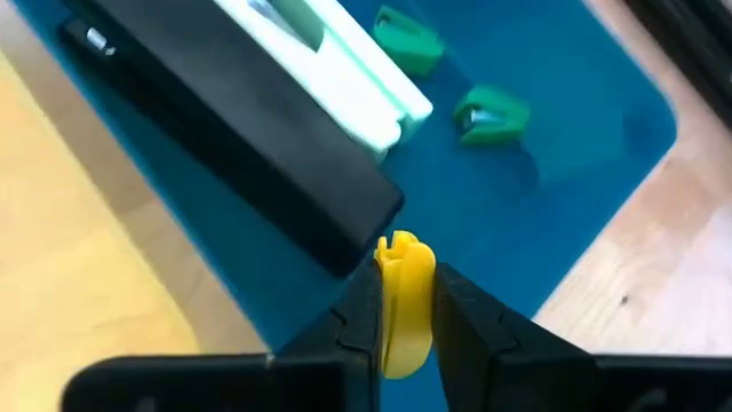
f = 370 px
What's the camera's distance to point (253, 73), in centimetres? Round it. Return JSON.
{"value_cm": 12}
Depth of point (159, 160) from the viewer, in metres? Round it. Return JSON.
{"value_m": 0.15}
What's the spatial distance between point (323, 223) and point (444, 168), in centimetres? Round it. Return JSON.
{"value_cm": 9}
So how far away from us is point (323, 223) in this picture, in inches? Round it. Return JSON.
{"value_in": 5}
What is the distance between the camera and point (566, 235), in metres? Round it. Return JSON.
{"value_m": 0.15}
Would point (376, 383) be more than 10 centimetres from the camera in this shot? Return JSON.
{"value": false}
